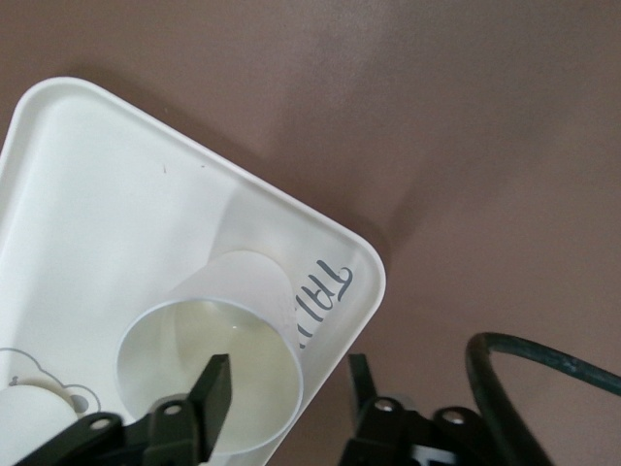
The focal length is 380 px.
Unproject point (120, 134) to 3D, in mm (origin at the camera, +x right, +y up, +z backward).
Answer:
(-105, 55, -204)

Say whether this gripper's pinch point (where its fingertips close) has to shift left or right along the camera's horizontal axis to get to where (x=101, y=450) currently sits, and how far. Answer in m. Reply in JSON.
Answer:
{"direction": "left", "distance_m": 0.047}

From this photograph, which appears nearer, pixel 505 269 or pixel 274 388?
pixel 274 388

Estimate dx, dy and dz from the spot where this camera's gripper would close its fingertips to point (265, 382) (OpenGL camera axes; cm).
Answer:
(-1.3, -1.5, -2.6)

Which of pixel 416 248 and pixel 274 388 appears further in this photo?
pixel 416 248

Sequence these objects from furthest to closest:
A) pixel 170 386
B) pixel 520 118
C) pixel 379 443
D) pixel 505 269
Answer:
pixel 505 269, pixel 520 118, pixel 170 386, pixel 379 443

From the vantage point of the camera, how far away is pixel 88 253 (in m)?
0.225

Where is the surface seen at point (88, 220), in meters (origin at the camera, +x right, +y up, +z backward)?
(-0.131, 0.008, -0.218)

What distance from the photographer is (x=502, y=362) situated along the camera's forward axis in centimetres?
24.3

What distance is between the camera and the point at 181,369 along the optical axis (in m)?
0.189

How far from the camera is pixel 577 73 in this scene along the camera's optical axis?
0.193 meters

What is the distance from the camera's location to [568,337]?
23.7 cm

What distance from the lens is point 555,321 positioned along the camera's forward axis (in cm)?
23.4

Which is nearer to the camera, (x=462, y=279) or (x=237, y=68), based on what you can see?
(x=237, y=68)

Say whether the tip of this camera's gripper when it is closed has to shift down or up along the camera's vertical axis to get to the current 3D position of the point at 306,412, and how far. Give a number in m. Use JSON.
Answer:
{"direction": "down", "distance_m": 0.062}

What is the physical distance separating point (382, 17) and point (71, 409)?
31.7 centimetres

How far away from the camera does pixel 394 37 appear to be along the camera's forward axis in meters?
0.190

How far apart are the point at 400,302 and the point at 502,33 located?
0.512ft

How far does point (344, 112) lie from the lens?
201 millimetres

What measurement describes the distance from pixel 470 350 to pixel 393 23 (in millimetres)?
160

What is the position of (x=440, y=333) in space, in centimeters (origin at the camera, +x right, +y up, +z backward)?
(8.1, -6.3, -23.8)

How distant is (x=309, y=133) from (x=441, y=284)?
0.120m

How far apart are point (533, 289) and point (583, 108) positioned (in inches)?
4.16

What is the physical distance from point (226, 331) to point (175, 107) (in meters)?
0.131

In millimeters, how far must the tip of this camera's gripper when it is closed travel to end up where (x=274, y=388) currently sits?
25

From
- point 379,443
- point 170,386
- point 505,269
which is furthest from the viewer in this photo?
point 505,269

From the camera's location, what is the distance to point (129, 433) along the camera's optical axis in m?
0.110
